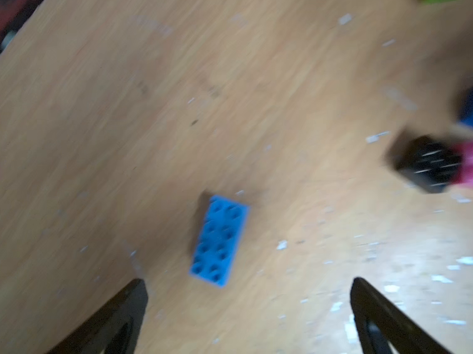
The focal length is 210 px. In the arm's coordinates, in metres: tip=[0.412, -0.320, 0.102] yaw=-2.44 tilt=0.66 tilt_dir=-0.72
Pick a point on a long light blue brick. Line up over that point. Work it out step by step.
Long light blue brick: pixel (219, 240)
Where the gripper would land: (255, 251)
Error right in the picture ≈ -0.026 m
Error up in the picture ≈ 0.011 m
Picture right, in the arm's axes = (cos(yaw), sin(yaw)) = (cos(-2.44), sin(-2.44)) = (-0.764, -0.645)
Picture up, in the arm's axes = (-sin(yaw), cos(yaw)) = (0.645, -0.764)
Move = error right * picture right + error up * picture up = -0.026 * (-0.764, -0.645) + 0.011 * (0.645, -0.764) = (0.027, 0.008) m
Target = tip + move = (0.412, -0.320) + (0.027, 0.008) = (0.439, -0.312) m
Length of the move = sqrt(0.027^2 + 0.008^2) = 0.028 m
Lined up to begin with (within 0.02 m)? 0.028 >= 0.02, so no
